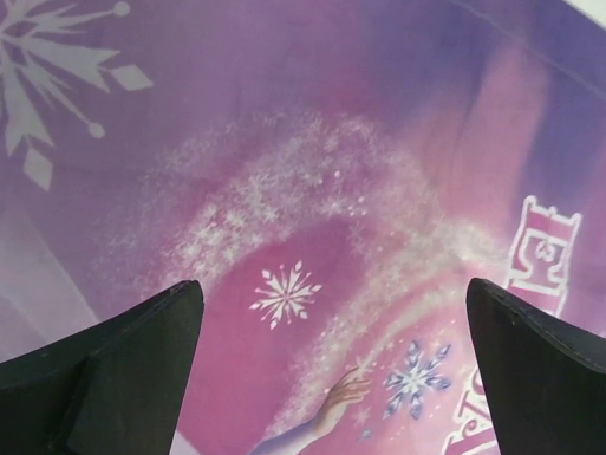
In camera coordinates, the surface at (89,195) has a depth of 23.0 centimeters.
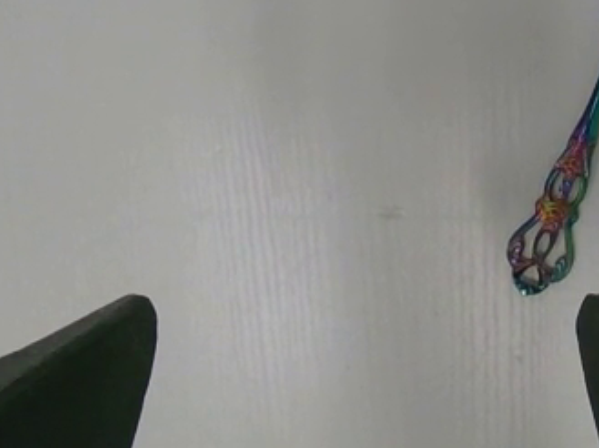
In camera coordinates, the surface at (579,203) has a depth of 26.0 centimeters.
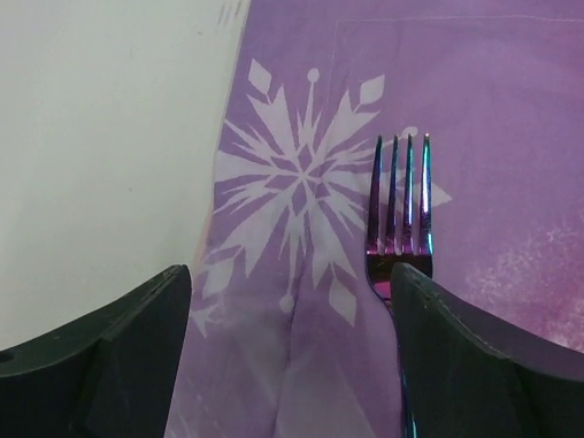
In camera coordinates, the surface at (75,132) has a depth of 22.0 centimeters.
